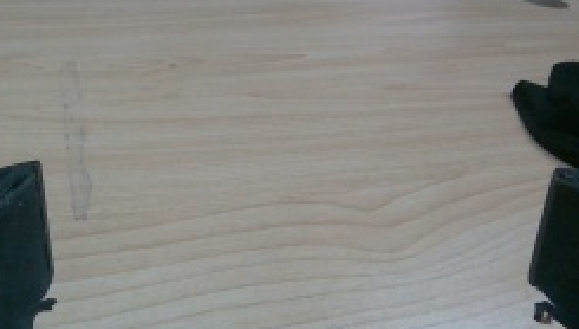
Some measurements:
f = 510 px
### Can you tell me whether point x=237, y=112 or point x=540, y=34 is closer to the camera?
Point x=237, y=112, by the look of it.

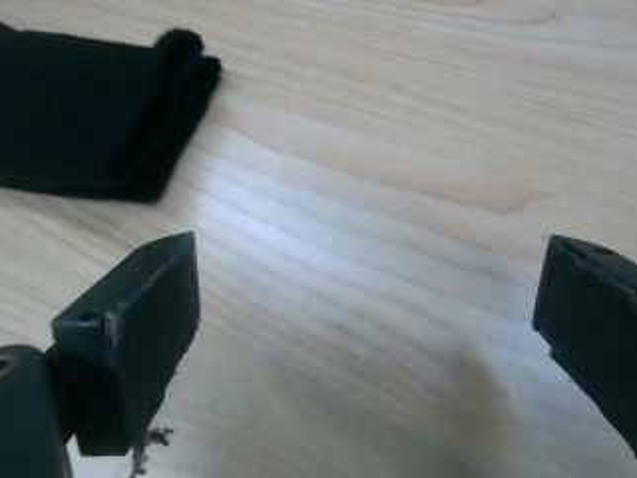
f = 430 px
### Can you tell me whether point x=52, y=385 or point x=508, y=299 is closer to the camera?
Point x=52, y=385, by the look of it.

